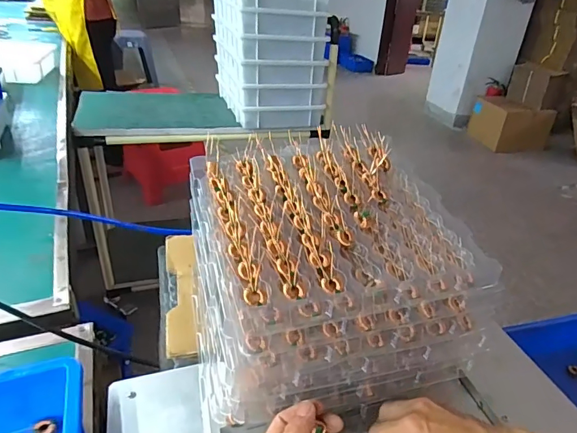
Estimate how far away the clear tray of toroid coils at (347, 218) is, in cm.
51.2
